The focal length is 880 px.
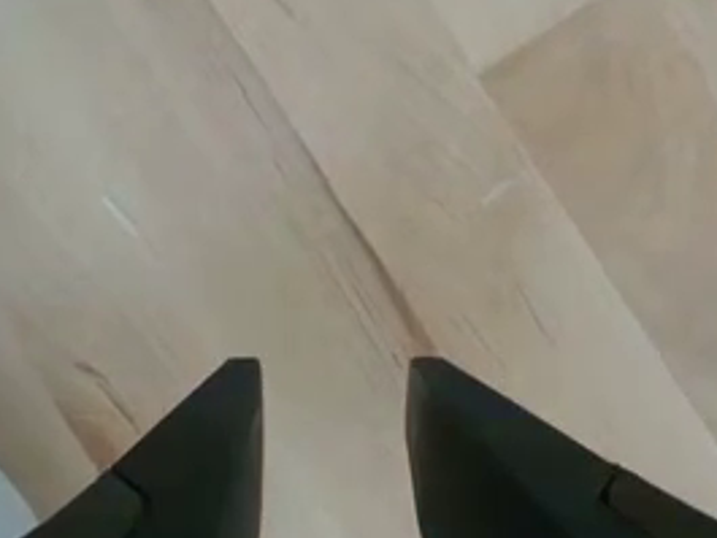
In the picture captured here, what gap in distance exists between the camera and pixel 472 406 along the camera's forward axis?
0.092m

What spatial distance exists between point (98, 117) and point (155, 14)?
3.1 cm

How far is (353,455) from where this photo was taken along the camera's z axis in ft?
0.767

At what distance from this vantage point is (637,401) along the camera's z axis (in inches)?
9.27

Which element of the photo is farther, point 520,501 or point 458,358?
point 458,358

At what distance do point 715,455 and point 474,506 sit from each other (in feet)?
0.570

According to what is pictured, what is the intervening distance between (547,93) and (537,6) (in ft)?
0.074

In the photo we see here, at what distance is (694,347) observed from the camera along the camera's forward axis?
0.772ft

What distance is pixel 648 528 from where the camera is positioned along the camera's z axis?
68 mm

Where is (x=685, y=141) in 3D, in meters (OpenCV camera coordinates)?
(0.083, -0.033, 0.233)

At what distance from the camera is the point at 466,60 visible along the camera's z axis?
23.0 centimetres

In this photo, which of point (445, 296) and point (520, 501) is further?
point (445, 296)

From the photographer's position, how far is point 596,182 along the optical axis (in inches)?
9.15

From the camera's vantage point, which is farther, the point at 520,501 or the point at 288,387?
the point at 288,387

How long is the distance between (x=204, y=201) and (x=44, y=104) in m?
0.050

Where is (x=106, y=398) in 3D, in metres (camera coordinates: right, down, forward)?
(-0.068, 0.035, 0.231)

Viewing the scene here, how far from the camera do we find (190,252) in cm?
22.9

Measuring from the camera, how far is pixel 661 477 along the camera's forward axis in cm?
23.7

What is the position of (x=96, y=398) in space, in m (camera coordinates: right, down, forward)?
(-0.071, 0.035, 0.231)

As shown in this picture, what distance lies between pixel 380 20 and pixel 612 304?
0.311 feet

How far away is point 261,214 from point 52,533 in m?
0.171
